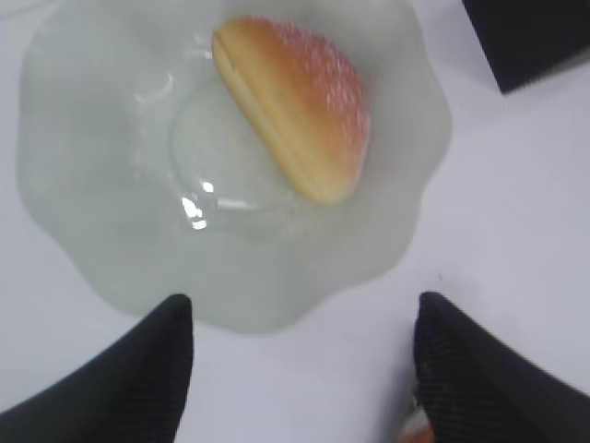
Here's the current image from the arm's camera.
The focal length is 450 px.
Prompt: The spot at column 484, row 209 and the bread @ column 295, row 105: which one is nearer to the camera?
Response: the bread @ column 295, row 105

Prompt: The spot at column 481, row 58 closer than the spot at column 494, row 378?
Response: no

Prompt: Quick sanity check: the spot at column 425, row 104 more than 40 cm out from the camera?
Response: no

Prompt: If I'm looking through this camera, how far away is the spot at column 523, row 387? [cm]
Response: 8 cm

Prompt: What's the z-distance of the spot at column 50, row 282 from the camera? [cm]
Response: 28 cm

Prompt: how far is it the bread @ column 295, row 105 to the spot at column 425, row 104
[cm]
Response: 10 cm

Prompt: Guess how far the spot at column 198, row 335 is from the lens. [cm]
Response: 28 cm

